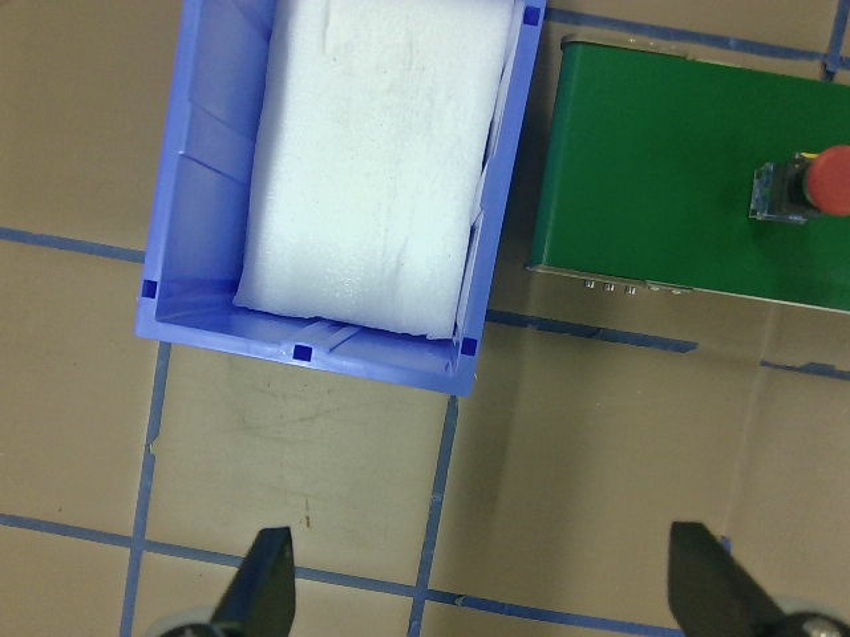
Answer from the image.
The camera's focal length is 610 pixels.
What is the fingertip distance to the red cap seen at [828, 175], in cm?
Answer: 30.9 centimetres
